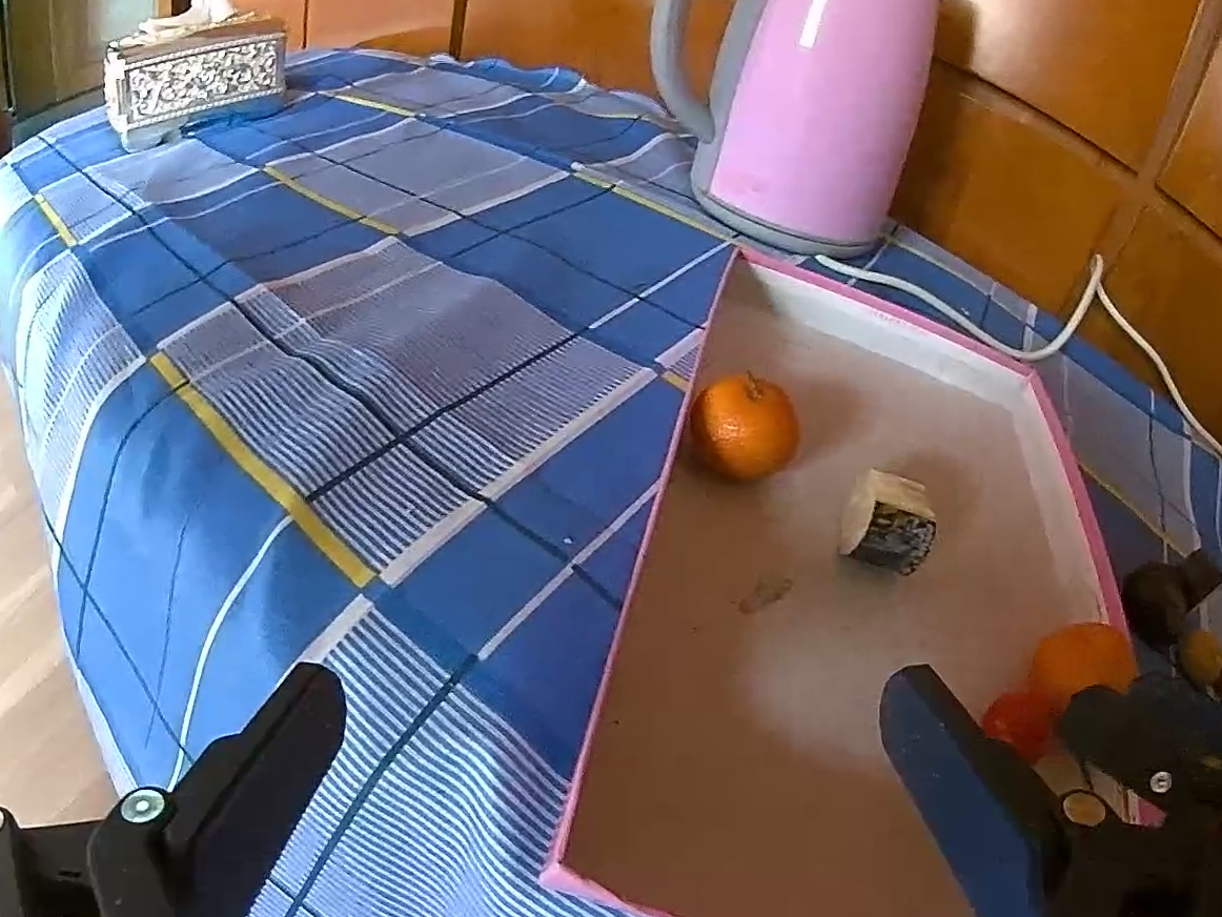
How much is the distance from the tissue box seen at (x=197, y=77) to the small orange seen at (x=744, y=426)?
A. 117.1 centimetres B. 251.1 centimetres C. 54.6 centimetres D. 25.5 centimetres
C
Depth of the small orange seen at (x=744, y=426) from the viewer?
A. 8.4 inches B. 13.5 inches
A
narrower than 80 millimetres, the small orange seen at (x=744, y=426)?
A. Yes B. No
A
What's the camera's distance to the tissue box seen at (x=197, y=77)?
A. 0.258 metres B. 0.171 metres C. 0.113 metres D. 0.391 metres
D
